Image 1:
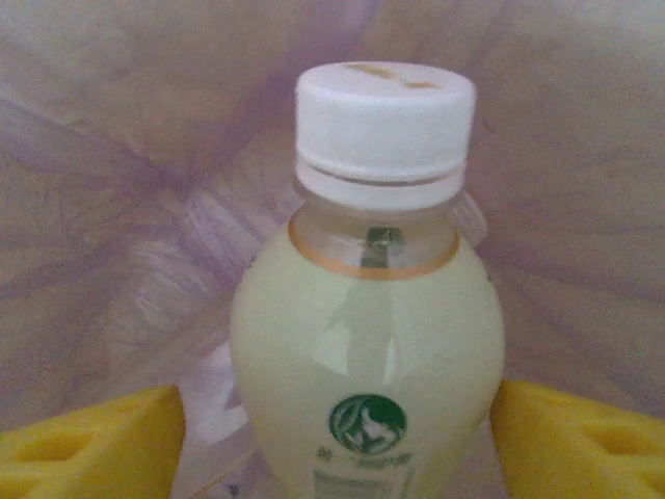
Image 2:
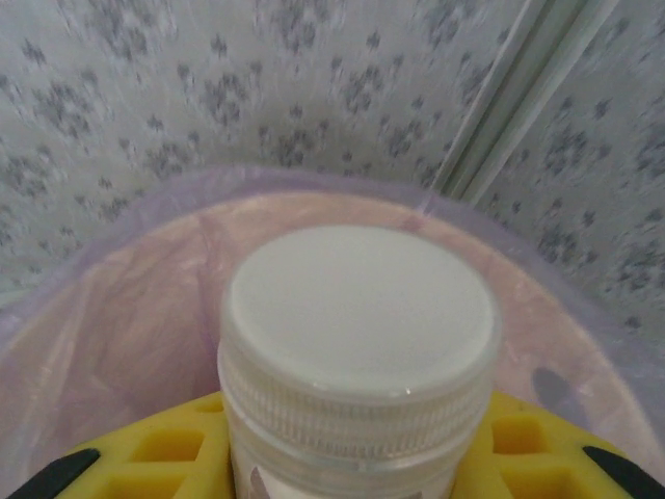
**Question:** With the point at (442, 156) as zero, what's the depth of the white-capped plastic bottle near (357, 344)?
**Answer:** about -40.6 centimeters

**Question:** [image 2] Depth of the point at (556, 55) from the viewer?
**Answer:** about 32.3 centimeters

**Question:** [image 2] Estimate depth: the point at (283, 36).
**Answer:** about 29.0 centimeters

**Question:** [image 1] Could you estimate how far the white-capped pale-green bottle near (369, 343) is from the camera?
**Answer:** about 7.4 centimeters

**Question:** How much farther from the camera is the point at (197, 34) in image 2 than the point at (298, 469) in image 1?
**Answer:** 18.3 centimeters

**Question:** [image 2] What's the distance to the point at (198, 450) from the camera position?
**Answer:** about 6.5 centimeters

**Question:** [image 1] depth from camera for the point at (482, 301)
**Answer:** about 8.9 centimeters

